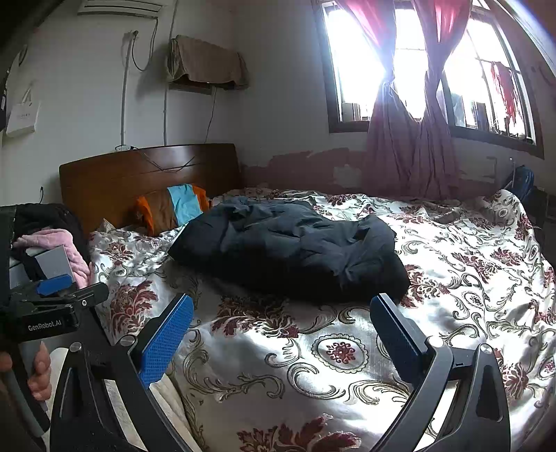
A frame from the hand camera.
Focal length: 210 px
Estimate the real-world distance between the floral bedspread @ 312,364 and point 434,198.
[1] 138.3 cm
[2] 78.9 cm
[1] 138.3 cm
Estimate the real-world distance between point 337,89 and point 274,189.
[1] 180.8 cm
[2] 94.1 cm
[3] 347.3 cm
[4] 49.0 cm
[2] 94.1 cm
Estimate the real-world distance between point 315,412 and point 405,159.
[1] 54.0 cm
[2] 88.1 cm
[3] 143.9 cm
[3] 143.9 cm
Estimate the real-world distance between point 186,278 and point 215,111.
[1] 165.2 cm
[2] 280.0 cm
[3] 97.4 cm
[1] 165.2 cm
